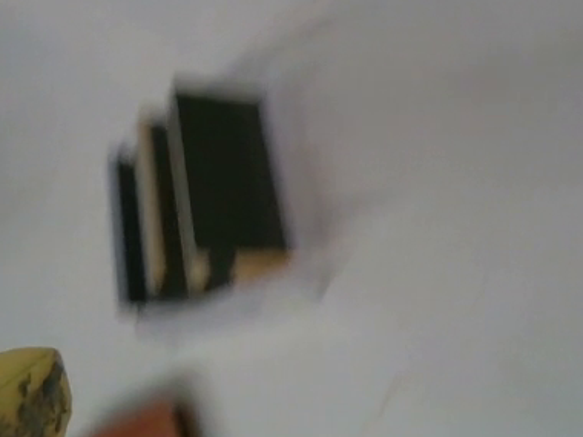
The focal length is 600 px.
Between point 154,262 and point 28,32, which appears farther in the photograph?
point 28,32

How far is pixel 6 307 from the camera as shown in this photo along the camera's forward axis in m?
0.406

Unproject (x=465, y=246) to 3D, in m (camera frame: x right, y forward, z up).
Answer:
(0.079, 0.272, -0.012)

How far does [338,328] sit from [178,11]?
231 millimetres

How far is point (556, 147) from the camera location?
0.854ft

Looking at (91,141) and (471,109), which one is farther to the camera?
(91,141)

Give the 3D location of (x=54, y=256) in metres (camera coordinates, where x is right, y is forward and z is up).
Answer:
(-0.149, 0.395, -0.023)

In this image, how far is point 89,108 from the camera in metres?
0.409

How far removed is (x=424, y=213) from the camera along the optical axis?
284mm

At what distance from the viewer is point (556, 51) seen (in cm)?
26.8

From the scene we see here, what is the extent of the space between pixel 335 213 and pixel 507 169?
87mm

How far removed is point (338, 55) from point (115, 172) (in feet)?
0.434

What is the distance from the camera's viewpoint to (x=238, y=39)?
36.0 cm

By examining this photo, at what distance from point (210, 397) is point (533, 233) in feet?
0.590

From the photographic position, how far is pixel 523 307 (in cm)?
25.5

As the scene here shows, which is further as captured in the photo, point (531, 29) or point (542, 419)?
point (531, 29)

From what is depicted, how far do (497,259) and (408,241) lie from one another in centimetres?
4.2

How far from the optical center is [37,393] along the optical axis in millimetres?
91

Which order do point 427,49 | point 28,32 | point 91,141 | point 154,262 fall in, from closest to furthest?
point 154,262
point 427,49
point 91,141
point 28,32

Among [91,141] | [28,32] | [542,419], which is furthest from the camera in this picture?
[28,32]

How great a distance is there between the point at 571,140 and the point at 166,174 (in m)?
0.184

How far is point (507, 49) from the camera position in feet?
0.915

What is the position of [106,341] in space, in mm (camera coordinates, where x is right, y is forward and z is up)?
(-105, 361, -70)
